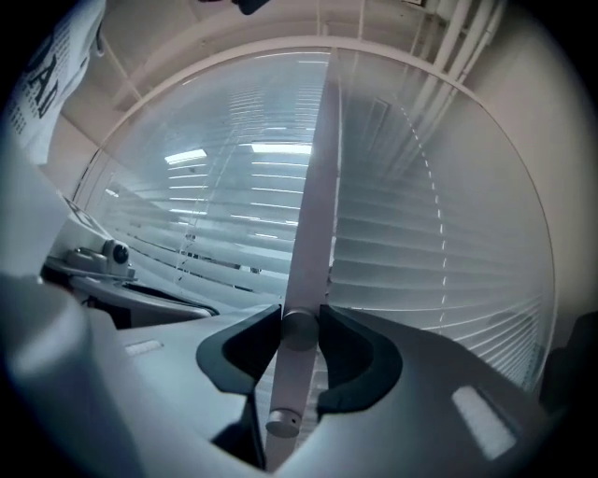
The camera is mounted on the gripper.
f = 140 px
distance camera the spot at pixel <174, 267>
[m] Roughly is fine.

0.19 metres.

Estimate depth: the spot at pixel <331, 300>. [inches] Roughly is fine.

6 inches.

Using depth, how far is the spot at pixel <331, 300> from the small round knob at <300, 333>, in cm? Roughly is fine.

6 centimetres.

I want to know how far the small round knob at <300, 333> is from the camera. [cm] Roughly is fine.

9 centimetres.

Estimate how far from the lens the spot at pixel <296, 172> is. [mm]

209 millimetres.

